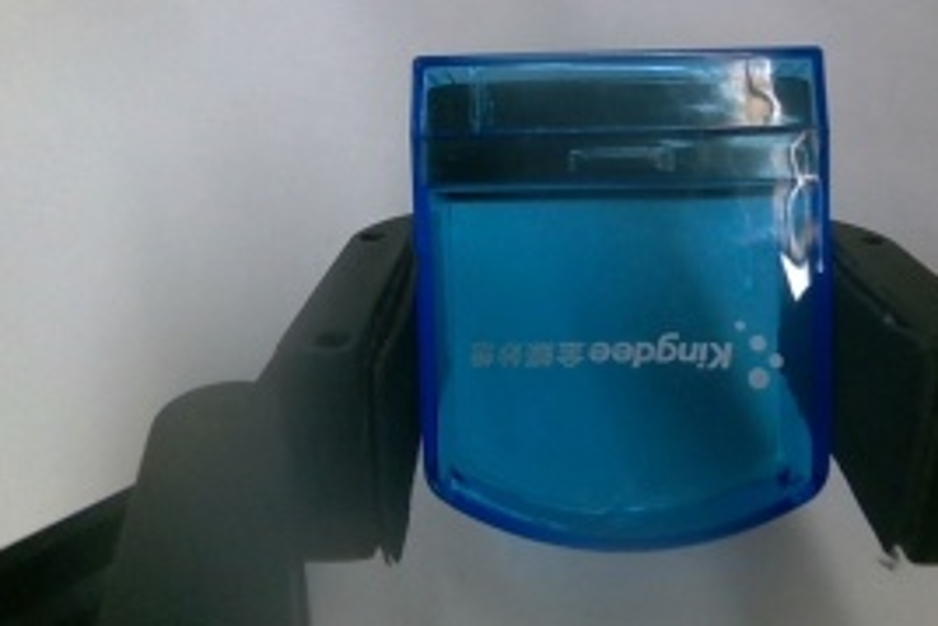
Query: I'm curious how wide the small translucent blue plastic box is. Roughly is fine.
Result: Approximately 0.05 m
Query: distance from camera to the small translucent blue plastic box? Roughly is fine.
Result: Approximately 0.08 m
